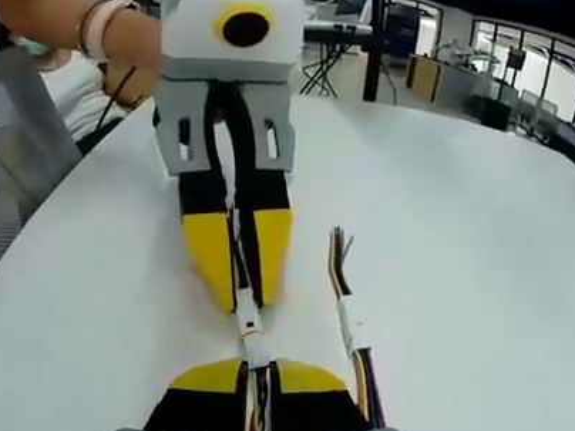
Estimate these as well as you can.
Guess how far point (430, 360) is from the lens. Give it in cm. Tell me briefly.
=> 13.7 cm, roughly.
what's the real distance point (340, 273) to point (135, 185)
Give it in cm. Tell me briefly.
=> Somewhere around 19.2 cm.
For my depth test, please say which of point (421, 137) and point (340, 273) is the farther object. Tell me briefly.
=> Point (421, 137) is the farther one.
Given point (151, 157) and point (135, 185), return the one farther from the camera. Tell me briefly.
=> My answer is point (151, 157).
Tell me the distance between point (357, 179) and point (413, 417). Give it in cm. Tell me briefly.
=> approx 21.8 cm
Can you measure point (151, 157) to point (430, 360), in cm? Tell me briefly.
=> roughly 30.6 cm
